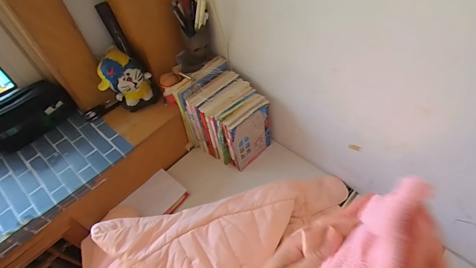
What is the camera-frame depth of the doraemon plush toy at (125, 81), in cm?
84.8
